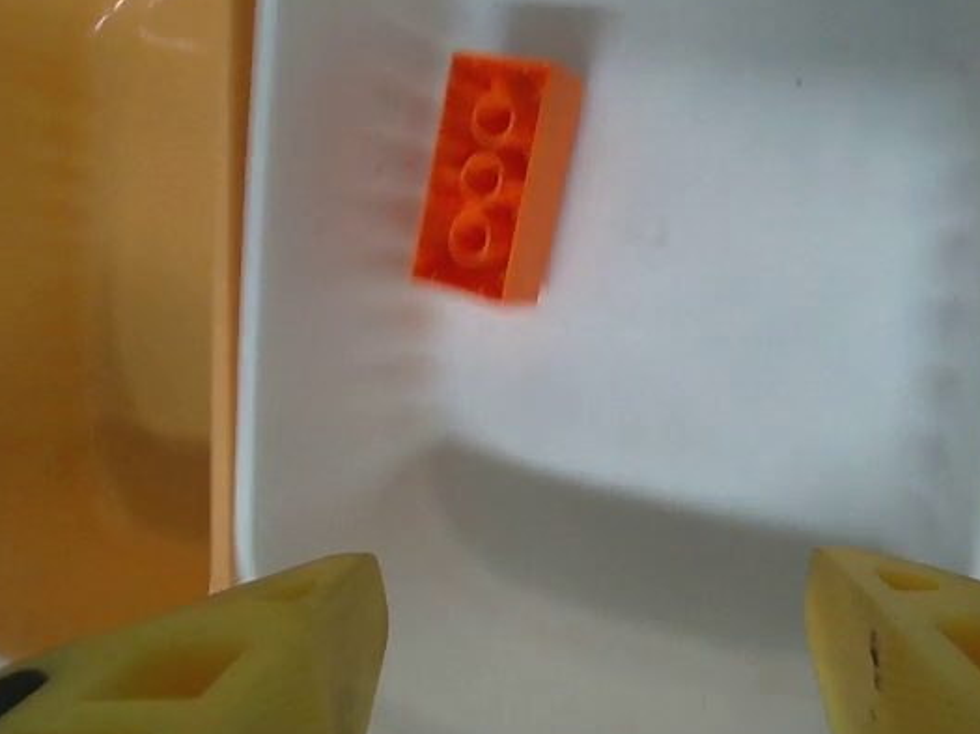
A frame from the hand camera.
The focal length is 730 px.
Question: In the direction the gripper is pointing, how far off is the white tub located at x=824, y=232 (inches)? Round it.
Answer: 4 in

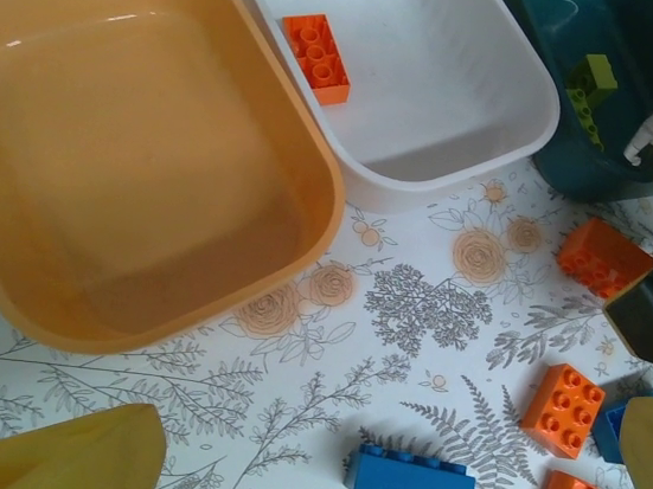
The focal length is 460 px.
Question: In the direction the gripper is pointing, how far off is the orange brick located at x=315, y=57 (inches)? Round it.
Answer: 11 in

